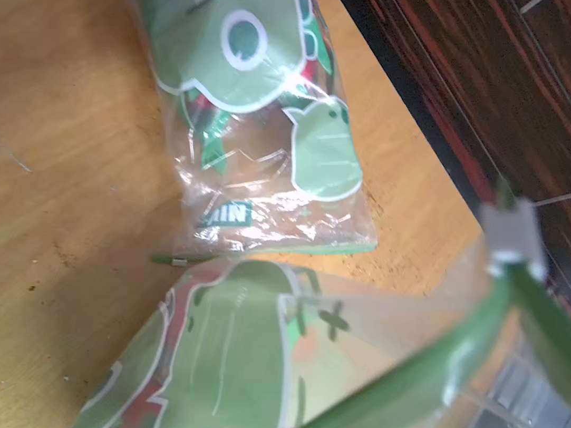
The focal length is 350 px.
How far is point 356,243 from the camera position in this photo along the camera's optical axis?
1.406 feet

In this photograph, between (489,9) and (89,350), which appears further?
(489,9)

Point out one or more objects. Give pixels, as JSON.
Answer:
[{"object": "grey zip slider", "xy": [513, 234]}]

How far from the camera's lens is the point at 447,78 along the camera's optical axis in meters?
0.559

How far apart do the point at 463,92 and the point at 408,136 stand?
90mm

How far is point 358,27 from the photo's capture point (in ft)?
1.823

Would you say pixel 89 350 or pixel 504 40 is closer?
pixel 89 350

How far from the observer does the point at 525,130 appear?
531 millimetres

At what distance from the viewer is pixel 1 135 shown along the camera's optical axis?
0.971 feet

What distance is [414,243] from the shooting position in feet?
1.689

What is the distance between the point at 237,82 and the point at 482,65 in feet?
1.198

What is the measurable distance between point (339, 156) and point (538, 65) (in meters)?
0.284

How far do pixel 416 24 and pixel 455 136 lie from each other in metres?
0.164

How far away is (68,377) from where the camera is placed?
10.86 inches

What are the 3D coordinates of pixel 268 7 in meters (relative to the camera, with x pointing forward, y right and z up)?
(0.332, -0.018, 0.170)

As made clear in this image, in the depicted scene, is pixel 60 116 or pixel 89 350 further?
pixel 60 116

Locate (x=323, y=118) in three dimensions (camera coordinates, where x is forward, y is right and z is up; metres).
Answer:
(0.371, 0.035, 0.086)

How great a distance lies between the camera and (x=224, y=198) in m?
0.340
